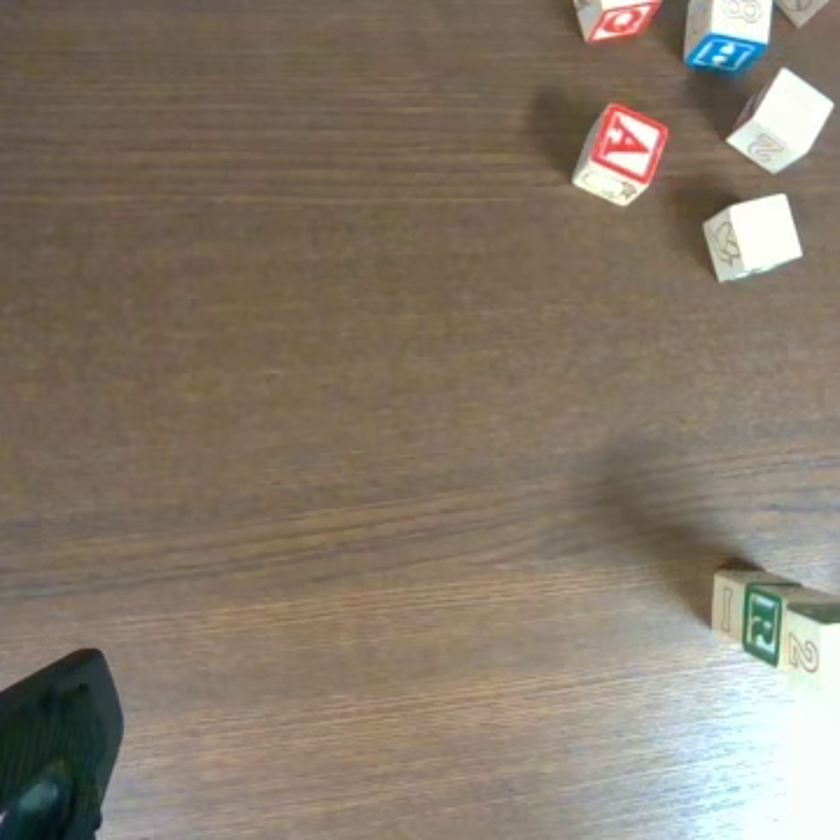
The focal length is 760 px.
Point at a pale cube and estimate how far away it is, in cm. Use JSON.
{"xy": [782, 117], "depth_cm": 35.0}
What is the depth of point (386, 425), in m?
0.347
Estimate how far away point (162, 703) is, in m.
0.327
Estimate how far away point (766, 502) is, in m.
0.375
